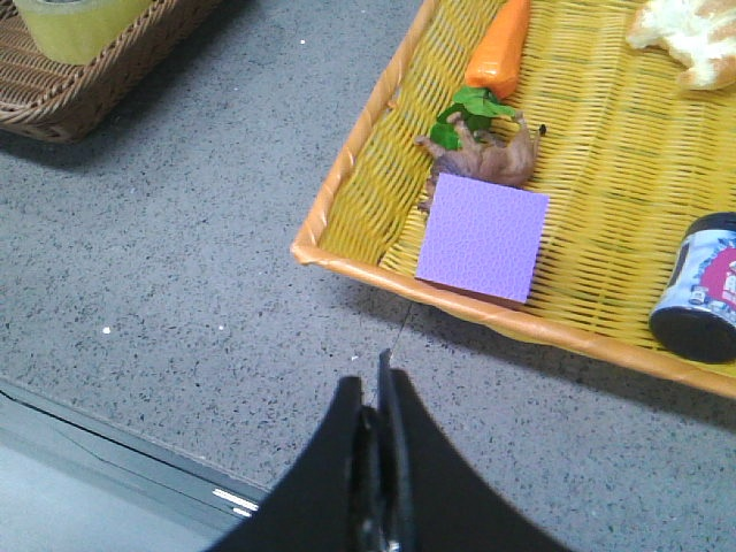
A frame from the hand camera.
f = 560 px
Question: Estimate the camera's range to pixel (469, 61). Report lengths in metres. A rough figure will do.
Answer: 0.46 metres.

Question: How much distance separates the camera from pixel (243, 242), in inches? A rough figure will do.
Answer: 16 inches.

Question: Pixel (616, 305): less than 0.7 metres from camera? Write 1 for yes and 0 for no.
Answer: 1

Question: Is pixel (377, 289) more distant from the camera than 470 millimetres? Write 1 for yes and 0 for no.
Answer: 0

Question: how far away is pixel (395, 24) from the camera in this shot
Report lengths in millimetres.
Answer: 543 millimetres.

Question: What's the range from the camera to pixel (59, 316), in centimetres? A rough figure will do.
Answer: 37 centimetres.

